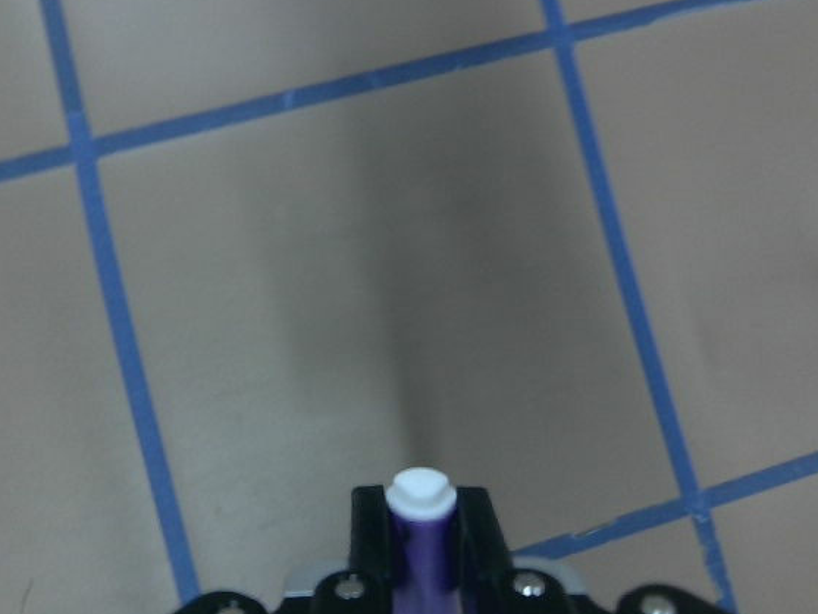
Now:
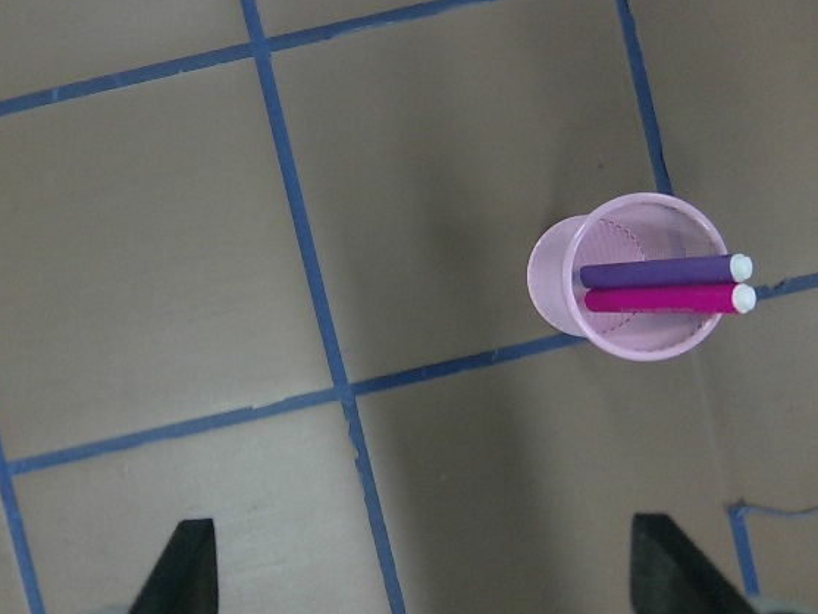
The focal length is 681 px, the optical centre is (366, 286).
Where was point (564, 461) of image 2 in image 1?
out of view
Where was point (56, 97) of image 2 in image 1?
[290, 103]
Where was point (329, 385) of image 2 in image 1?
[675, 495]
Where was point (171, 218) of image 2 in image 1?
[449, 266]
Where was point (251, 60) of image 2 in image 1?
[549, 52]
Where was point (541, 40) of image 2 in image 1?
out of view
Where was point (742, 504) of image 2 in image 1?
out of view
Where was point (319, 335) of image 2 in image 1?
[658, 423]
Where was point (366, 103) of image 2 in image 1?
[700, 110]
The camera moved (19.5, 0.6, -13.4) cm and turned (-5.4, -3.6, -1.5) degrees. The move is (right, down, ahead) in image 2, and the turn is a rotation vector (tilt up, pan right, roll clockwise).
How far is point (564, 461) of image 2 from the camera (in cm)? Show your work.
Same point in image 1: out of view, so can't triangulate
Estimated depth ≈ 46.7 cm
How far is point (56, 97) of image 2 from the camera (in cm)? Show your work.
Same point in image 1: (290, 103)
Lens distortion: small
Without the rotation = (290, 103) rotated by (5.4, 3.6, 1.5) degrees = (337, 32)
Shift in x = 337 − 56 = 281 px
Pixels from centre = 337 − 366 = -29 px
Depth = (focal length × move right − pixels from centre × move ahead) / shift = (681 × 19.5 − (-29) × (-13.4)) / 281 = (13279.5 − 388.6) / 281 = 12890.9 / 281 = 45.9 cm
